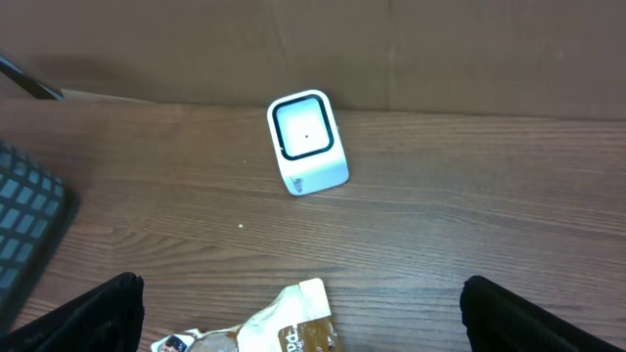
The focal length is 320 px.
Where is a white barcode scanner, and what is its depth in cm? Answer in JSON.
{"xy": [300, 117], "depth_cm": 43.2}
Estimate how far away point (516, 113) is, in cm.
45.3
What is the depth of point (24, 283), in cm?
46.6
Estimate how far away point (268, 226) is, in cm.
45.9
